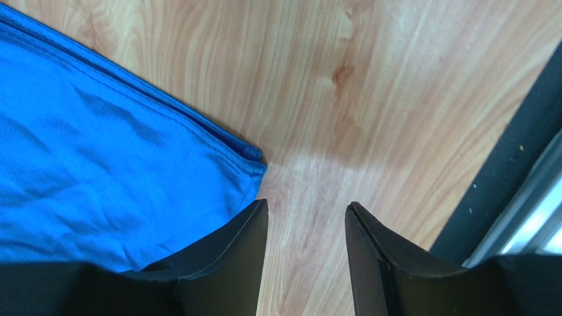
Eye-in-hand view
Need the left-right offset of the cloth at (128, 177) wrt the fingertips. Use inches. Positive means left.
4.1
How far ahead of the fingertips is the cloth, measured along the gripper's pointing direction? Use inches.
1.3
